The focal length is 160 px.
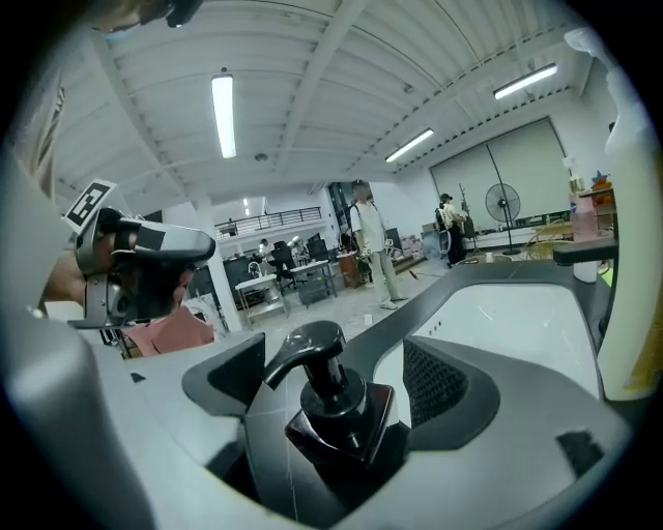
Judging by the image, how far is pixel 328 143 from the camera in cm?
251.4

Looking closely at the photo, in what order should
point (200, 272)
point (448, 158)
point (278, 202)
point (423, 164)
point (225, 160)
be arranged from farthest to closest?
point (278, 202)
point (423, 164)
point (448, 158)
point (200, 272)
point (225, 160)

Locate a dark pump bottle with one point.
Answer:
(343, 413)

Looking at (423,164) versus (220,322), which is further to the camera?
(423,164)

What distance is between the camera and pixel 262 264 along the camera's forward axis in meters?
3.04

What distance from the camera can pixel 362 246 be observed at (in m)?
1.89

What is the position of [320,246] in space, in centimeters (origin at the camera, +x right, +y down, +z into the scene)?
(-25.2, -35.1, 358.2)

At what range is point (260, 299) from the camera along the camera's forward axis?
10.263 feet

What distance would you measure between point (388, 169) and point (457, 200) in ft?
6.92

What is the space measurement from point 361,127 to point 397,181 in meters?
2.77

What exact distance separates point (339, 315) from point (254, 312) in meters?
1.60

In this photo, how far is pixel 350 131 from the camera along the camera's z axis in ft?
7.52

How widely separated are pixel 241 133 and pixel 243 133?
3.0 cm

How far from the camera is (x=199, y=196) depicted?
2.29 meters

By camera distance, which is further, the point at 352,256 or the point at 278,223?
the point at 278,223

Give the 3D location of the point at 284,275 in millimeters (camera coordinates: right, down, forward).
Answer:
(-1096, 321, 3541)

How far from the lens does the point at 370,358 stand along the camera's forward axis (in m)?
0.23

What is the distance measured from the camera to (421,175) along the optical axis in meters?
3.81
